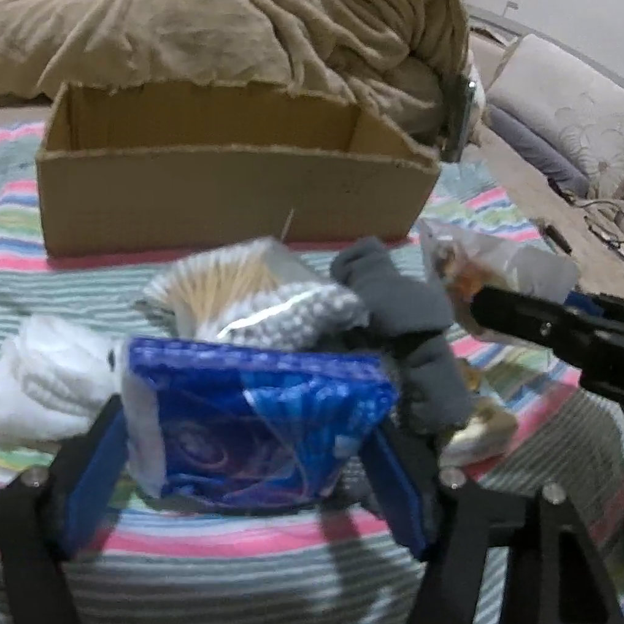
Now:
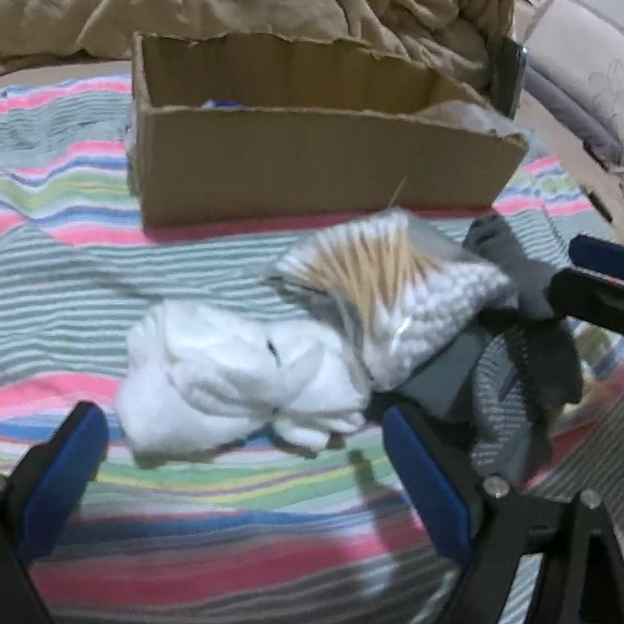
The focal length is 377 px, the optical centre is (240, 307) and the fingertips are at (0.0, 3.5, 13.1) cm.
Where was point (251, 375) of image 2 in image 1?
[79, 375]
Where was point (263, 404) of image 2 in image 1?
[94, 405]
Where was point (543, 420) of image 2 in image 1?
[434, 446]
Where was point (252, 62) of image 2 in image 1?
[170, 106]
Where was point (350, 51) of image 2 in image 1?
[266, 92]
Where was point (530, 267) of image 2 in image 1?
[397, 285]
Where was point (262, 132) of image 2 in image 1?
[145, 172]
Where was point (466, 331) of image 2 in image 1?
[311, 350]
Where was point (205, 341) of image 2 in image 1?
[52, 347]
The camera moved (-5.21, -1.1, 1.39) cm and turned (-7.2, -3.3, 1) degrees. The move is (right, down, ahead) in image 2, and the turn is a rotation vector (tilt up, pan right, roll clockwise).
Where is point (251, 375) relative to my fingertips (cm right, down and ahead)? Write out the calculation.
Match in image 1: (79, 375)
Lens distortion: too large to triangulate
Estimated depth ≈ 11.4 cm
Right of the camera = (x - centre x) * depth / focal length = (251 - 240) * 11.4 / 377 = 0.3 cm
Down from the camera = (y - centre y) * depth / focal length = (375 - 307) * 11.4 / 377 = 2.1 cm
From the fingertips = (right, down, depth) - fingertips = (0.3, 2.1, 11.4) - (0.0, 3.5, 13.1) = (0.3, -1.4, -1.7) cm
Between the fingers? maybe
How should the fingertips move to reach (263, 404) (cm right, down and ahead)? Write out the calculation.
Match in image 1: (94, 405)
Lens distortion: too large to triangulate
Estimated depth ≈ 11.8 cm
Right of the camera = (x - centre x) * depth / focal length = (263 - 240) * 11.8 / 377 = 0.7 cm
Down from the camera = (y - centre y) * depth / focal length = (404 - 307) * 11.8 / 377 = 3.0 cm
From the fingertips = (right, down, depth) - fingertips = (0.7, 3.0, 11.8) - (0.0, 3.5, 13.1) = (0.7, -0.5, -1.3) cm
Between the fingers? yes
